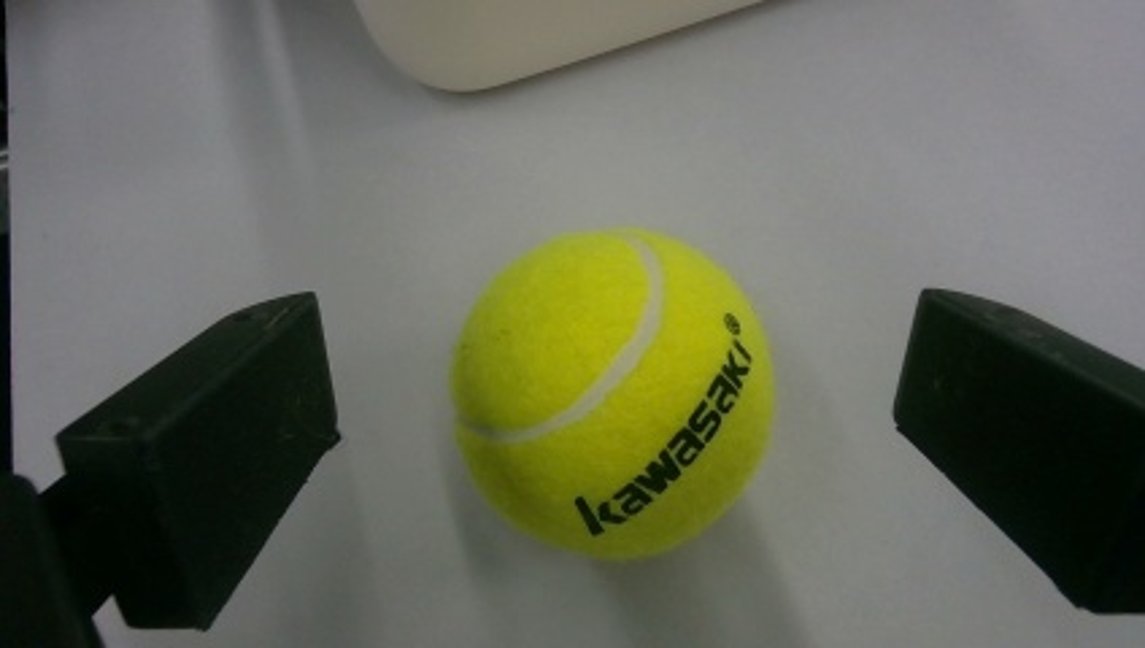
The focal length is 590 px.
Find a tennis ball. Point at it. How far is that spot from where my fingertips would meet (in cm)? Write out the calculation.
Where the fingertips would meet: at (617, 368), depth ≈ 11.2 cm
Tennis ball: at (614, 392), depth ≈ 9.4 cm
Forward = object depth − fingertip depth = 9.4 − 11.2 = -1.8 cm
Right of the fingertips ≈ -0.2 cm
Down from the fingertips ≈ 0.2 cm
Total distance = √(forward² + right² + down²) = √((-1.8)² + (-0.2)² + 0.2²) = 1.8 cm
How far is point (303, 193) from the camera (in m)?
0.186
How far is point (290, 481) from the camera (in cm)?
7.9
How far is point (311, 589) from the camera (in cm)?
13.9
